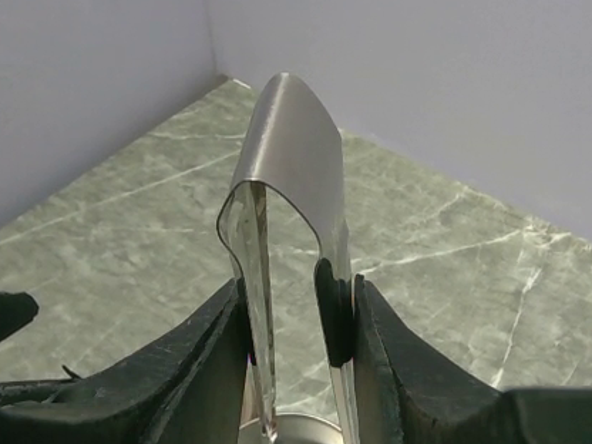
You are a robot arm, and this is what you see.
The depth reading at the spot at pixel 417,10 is 50.2 cm.
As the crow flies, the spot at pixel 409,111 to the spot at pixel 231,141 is 20.2 cm.
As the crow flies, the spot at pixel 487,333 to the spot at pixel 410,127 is 23.5 cm.
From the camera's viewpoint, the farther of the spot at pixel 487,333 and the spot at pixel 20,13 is the spot at pixel 20,13.
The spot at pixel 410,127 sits 58.1 cm from the camera.
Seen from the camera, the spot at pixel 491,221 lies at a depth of 52.5 cm.
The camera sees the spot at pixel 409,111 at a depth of 57.2 cm.
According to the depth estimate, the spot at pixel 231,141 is 63.8 cm from the camera.
